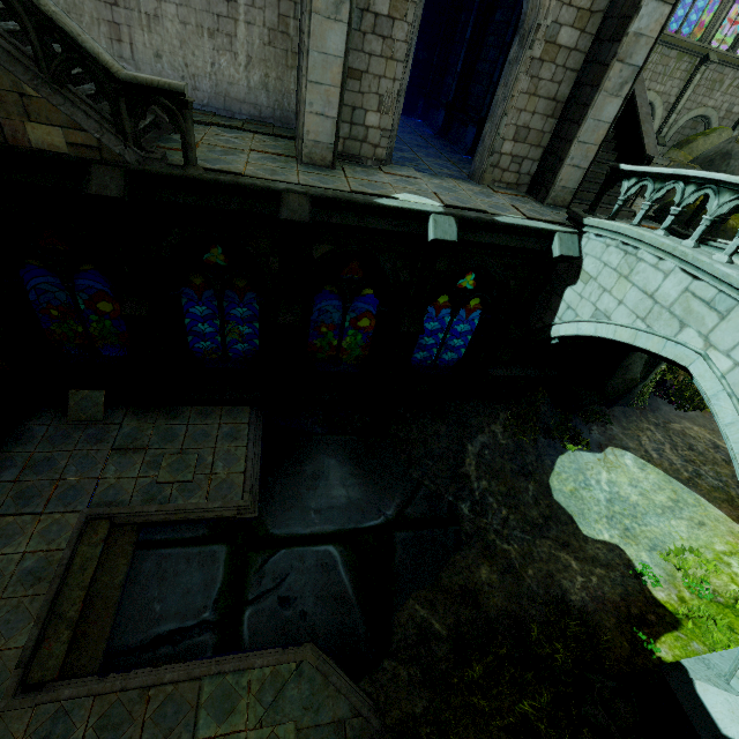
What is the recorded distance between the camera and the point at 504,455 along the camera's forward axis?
36.4 feet

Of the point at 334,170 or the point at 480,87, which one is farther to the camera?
the point at 480,87

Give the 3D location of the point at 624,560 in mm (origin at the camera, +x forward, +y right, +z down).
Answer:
(9359, 6449, 4841)

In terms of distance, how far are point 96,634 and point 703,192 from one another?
44.4 ft

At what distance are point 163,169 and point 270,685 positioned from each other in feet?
30.6

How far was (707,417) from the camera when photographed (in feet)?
49.0

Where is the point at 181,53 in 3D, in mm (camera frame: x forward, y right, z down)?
(9695, -4923, -8286)

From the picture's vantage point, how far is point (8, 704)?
5676 millimetres

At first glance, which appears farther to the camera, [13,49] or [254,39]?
[254,39]

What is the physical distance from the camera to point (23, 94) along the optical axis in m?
5.68

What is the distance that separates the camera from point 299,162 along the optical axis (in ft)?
27.8

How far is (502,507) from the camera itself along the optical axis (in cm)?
1012

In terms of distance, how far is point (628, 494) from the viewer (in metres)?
11.1

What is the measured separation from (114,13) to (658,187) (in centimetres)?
1318

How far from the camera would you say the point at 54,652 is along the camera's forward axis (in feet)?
20.6

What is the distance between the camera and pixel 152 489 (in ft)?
28.2

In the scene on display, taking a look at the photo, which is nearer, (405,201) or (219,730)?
(219,730)

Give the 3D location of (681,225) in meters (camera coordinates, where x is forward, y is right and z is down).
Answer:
(9.84, 8.31, -3.83)

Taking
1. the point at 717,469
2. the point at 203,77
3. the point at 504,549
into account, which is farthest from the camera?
the point at 717,469

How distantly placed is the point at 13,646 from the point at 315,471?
20.4ft

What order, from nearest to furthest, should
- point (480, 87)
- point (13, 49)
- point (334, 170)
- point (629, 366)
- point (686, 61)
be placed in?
point (13, 49) → point (334, 170) → point (629, 366) → point (480, 87) → point (686, 61)

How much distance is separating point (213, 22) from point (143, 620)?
1386cm

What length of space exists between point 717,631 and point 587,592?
2.35 meters
